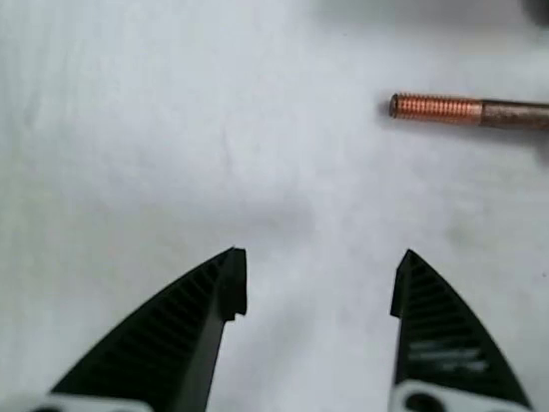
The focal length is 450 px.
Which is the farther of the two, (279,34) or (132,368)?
(279,34)

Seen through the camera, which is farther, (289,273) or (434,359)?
(289,273)

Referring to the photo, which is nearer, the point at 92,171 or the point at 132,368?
the point at 132,368

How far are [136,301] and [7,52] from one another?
0.347 ft

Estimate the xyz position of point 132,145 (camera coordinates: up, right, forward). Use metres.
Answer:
(0.022, -0.052, 0.165)

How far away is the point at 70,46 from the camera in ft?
0.552

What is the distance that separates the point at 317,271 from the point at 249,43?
8.9 centimetres

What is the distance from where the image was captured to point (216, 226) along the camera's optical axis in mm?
163

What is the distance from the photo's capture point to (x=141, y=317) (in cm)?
10.1

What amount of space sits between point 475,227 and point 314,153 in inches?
2.49

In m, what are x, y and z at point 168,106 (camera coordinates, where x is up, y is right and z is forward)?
(0.037, -0.040, 0.166)

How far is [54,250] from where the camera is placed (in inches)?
6.40

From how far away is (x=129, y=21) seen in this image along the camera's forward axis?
0.169 meters

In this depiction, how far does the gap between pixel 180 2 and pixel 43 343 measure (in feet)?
0.442

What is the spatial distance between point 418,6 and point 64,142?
14.1cm

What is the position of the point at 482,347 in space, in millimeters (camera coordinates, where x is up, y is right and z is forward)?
(-28, 41, 91)

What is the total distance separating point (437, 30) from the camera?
0.169 m

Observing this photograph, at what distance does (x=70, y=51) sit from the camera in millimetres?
168

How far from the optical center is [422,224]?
16.3 centimetres

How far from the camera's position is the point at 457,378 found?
0.273 feet
